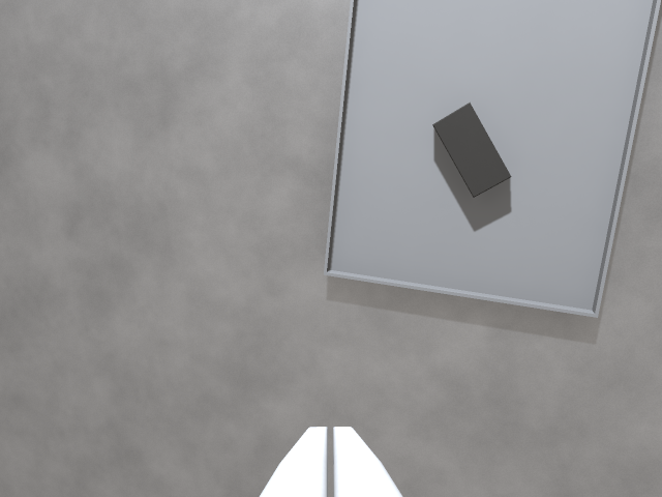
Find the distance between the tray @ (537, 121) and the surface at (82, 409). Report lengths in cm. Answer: 42.9
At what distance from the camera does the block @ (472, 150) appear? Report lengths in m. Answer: 0.357
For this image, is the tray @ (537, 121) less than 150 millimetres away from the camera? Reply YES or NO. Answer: NO
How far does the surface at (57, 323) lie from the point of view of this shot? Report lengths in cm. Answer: 47.8
